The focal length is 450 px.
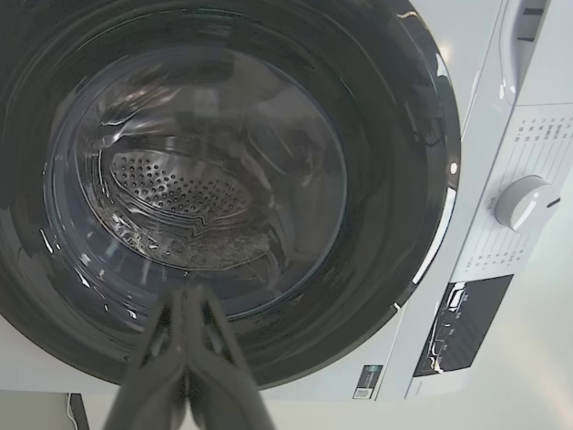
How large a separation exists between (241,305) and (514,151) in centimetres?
31.4

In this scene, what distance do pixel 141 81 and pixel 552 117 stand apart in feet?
1.259

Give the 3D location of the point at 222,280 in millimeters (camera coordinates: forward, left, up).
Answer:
(524, 77, -78)

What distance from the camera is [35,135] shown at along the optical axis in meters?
0.377

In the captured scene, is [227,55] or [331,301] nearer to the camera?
[227,55]

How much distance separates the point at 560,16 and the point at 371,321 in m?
0.322

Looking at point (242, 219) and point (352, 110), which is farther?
point (242, 219)

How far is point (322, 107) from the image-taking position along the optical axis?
1.363 ft

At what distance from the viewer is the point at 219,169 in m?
0.476

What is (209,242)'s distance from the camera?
515mm

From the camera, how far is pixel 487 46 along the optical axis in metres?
0.423

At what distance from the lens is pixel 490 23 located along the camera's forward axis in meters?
0.413

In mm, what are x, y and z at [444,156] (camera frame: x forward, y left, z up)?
(438, -137, 53)

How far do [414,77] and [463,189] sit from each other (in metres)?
0.147

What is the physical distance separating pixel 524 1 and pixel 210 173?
31.0 cm

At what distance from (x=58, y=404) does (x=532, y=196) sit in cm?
137.4

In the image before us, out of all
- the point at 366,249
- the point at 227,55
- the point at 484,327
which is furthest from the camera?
the point at 484,327

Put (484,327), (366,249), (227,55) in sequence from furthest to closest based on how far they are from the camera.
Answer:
(484,327) > (366,249) > (227,55)

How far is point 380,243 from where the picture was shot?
1.550 feet

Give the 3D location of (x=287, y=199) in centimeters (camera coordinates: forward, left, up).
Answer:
(48.9, 0.1, 1.6)

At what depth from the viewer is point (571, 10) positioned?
1.383ft

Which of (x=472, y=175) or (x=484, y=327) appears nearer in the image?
(x=472, y=175)

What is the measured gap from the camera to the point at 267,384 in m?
0.518
